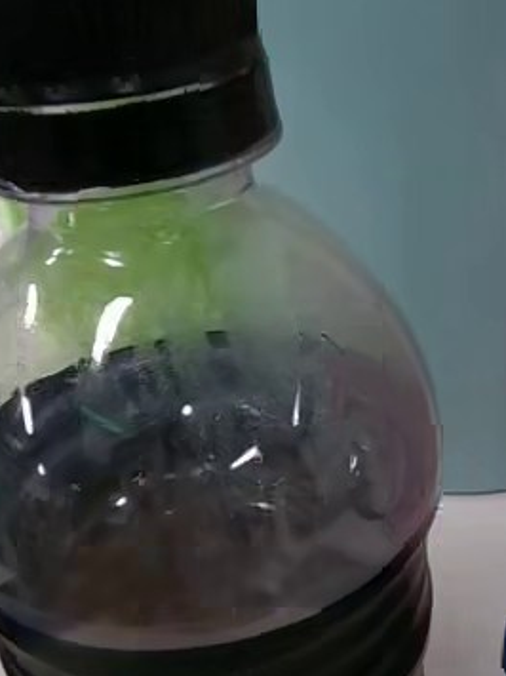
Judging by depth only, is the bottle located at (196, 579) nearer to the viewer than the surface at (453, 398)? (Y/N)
Y
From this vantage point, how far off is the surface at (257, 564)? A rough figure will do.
roughly 8 cm
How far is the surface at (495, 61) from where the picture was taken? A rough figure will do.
roughly 19 cm
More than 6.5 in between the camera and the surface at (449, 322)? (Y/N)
Y
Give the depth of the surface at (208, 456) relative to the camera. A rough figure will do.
roughly 8 cm
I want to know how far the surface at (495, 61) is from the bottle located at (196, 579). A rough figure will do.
roughly 16 cm
